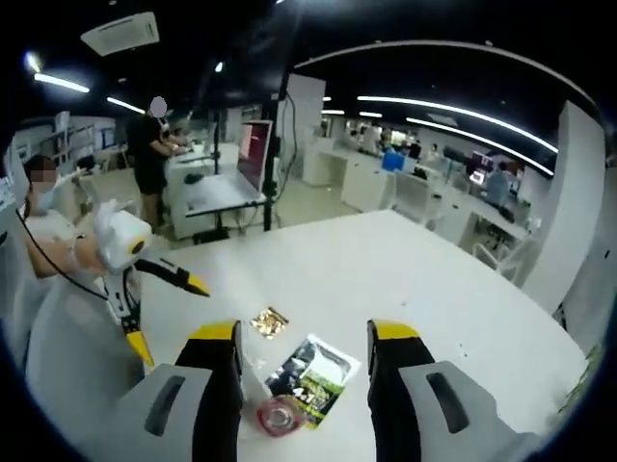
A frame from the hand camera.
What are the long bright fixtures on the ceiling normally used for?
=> Lighting the room
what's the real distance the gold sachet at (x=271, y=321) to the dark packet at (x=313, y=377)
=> 15.1 cm
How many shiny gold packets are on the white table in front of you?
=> One
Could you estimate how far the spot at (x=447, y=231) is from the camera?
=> 182.0 cm
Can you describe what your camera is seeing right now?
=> I see a white table with a small gold packet, a dark and green packet and a round reddish item between my gripper's yellow-tipped jaws, with another gripper to the left and people working in an office behind.
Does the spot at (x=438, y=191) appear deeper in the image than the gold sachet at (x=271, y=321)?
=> yes
